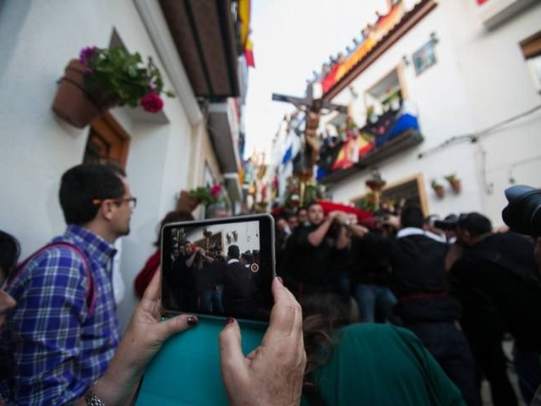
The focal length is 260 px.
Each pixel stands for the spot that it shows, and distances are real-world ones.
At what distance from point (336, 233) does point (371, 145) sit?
714 cm

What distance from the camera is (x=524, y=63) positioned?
4.94 meters

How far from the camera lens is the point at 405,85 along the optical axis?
8635mm

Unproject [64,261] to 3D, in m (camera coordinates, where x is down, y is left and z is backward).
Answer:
(0.25, 0.88, -1.07)

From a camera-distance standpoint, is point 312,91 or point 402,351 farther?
point 312,91

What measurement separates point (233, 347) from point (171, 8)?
357cm

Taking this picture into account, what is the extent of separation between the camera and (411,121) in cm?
804

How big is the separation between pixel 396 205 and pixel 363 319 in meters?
3.90

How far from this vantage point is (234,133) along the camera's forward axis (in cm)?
666

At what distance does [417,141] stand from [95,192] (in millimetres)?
8851

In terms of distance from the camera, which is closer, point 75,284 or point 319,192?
point 75,284

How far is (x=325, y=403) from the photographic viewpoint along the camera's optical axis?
0.75 metres

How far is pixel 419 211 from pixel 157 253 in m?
2.51

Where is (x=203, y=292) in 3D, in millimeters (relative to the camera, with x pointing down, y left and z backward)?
(229, 174, -661)

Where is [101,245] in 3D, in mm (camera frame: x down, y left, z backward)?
(231, 924, -1377)

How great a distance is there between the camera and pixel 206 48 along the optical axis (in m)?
3.35

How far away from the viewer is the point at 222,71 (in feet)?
12.4

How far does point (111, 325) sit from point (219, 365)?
998 millimetres

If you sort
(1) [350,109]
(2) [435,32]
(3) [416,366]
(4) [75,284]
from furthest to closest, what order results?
(1) [350,109]
(2) [435,32]
(4) [75,284]
(3) [416,366]

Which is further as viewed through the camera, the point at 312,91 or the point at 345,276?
the point at 312,91

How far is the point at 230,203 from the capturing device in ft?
36.0

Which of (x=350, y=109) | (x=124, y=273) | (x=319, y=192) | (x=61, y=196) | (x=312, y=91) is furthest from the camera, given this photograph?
(x=350, y=109)

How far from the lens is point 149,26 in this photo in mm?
2808
